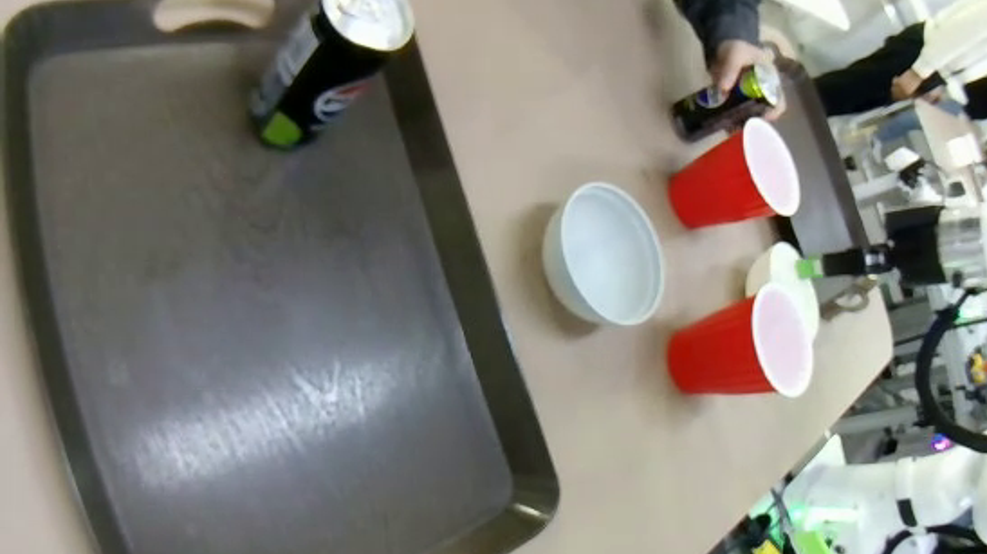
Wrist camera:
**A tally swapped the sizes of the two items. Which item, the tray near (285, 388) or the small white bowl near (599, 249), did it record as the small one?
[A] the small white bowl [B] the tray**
[B] the tray

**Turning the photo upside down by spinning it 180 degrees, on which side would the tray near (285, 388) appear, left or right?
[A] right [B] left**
[A] right

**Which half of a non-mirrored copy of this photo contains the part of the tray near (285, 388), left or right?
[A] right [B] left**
[B] left

